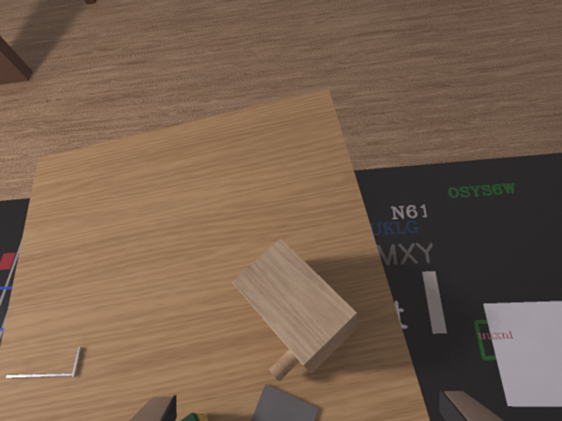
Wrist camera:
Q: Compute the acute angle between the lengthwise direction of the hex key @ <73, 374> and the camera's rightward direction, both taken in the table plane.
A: 0 deg
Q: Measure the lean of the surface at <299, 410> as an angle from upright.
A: 90 deg
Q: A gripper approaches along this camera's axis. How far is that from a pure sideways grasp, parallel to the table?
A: 60 deg
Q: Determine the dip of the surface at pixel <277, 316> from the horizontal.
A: 0 deg
